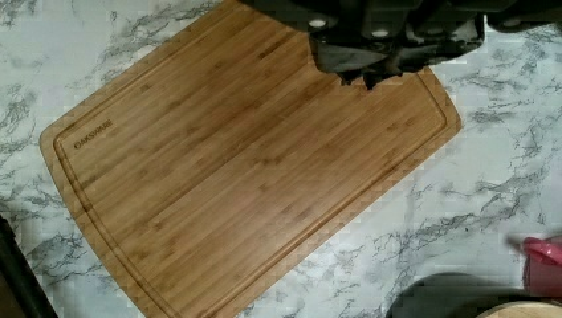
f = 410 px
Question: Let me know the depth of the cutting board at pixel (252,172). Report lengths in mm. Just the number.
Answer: 457

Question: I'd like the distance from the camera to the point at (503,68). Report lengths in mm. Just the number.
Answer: 497

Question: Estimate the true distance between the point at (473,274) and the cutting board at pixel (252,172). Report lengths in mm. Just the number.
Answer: 272

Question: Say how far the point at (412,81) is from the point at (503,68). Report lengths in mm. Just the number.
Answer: 120

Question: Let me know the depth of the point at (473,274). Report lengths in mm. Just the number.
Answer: 458

